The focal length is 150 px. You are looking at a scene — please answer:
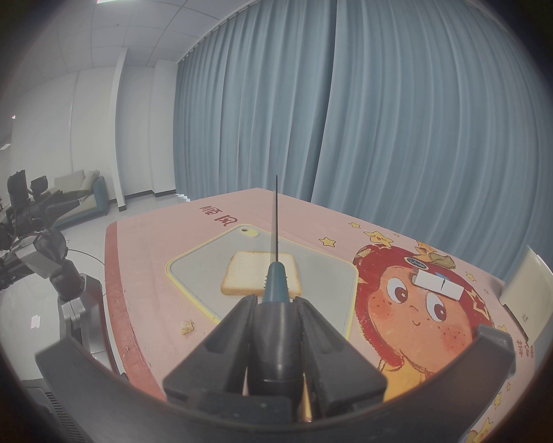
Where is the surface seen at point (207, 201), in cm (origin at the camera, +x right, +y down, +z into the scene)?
(-22.6, -6.6, 45.9)

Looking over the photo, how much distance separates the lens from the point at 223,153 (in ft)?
5.06

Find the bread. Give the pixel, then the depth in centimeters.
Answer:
(250, 272), 18.8 centimeters

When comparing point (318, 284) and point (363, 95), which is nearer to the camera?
point (318, 284)

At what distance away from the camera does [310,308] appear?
71 millimetres

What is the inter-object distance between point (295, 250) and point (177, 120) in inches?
127.59

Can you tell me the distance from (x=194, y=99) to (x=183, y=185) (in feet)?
4.93

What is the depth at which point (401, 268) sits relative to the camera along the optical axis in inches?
9.31

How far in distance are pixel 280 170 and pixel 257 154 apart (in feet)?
1.02

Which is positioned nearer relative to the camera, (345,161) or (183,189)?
(345,161)

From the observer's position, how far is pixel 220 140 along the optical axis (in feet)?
4.97

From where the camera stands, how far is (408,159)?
2.060ft

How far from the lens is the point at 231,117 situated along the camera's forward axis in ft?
4.33

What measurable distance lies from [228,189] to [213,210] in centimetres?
136.1

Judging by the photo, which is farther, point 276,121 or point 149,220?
point 276,121

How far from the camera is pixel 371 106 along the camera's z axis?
2.146 ft

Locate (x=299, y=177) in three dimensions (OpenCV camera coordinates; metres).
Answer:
(0.168, -0.323, 1.066)

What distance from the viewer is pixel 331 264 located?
23.9 cm

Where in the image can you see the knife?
(276, 225)
